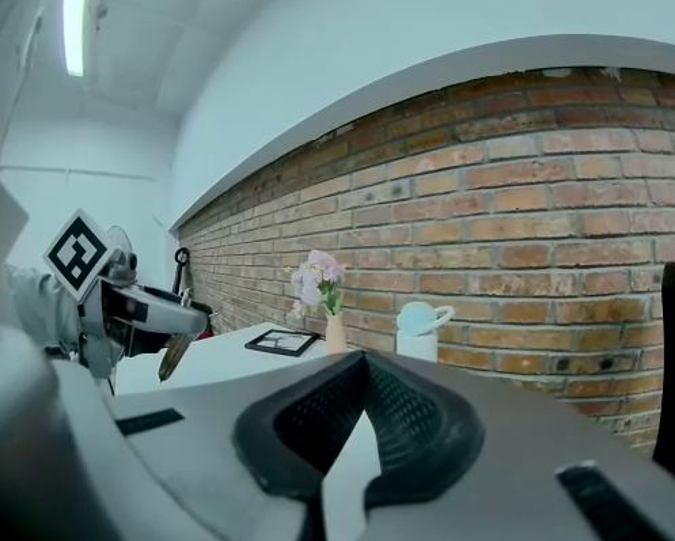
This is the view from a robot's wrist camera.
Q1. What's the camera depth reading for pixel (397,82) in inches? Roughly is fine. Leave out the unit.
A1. 13

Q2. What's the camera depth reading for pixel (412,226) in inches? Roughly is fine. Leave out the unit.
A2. 18

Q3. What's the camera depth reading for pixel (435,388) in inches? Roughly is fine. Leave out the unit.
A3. 3

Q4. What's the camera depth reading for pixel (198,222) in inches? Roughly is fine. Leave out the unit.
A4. 66

